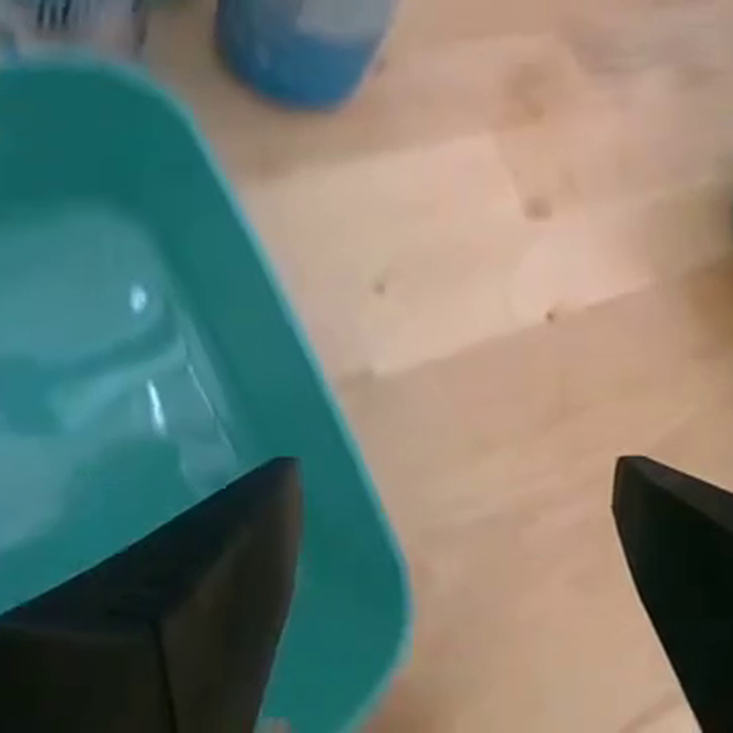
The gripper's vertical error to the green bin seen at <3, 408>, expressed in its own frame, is 35mm down.
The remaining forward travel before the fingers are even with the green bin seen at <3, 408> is 116mm.
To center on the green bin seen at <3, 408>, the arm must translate left.
